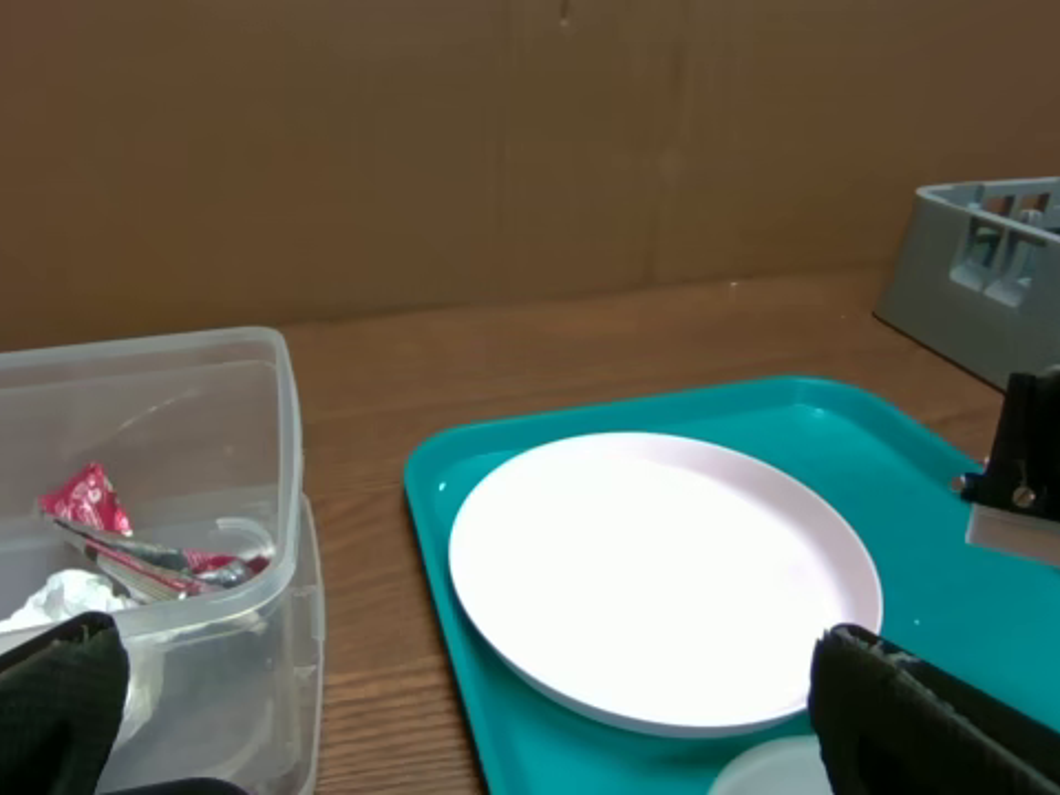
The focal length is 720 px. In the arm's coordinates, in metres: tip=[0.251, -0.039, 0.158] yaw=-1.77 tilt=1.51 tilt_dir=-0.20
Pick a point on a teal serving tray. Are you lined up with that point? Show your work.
Teal serving tray: pixel (1036, 630)
Where the gripper would land if lowered vertically: below the image
Offset right in the image ≈ 0.243 m
Offset up in the image ≈ 0.151 m
Image right, in the arm's axes = (cos(yaw), sin(yaw)) = (cos(-1.77), sin(-1.77)) = (-0.198, -0.980)
Image up, in the arm's axes = (-sin(yaw), cos(yaw)) = (0.980, -0.198)
Move = offset right * image right + offset up * image up = 0.243 * (-0.198, -0.980) + 0.151 * (0.980, -0.198) = (0.100, -0.268) m
Goal = tip + move = (0.251, -0.039) + (0.100, -0.268) = (0.351, -0.307) m
Length of the move = sqrt(0.100^2 + (-0.268)^2) = 0.286 m
Lined up (within 0.02 m)? 0.286 >= 0.02, so no
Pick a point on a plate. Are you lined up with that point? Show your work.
Plate: pixel (659, 570)
Where the gripper would land if lowered vertically: below the image
Offset right in the image ≈ 0.088 m
Offset up in the image ≈ 0.188 m
Image right, in the arm's axes = (cos(yaw), sin(yaw)) = (cos(-1.77), sin(-1.77)) = (-0.198, -0.980)
Image up, in the arm's axes = (-sin(yaw), cos(yaw)) = (0.980, -0.198)
Move = offset right * image right + offset up * image up = 0.088 * (-0.198, -0.980) + 0.188 * (0.980, -0.198) = (0.167, -0.123) m
Goal = tip + move = (0.251, -0.039) + (0.167, -0.123) = (0.418, -0.162) m
Length of the move = sqrt(0.167^2 + (-0.123)^2) = 0.207 m
Lined up (within 0.02 m)? 0.207 >= 0.02, so no
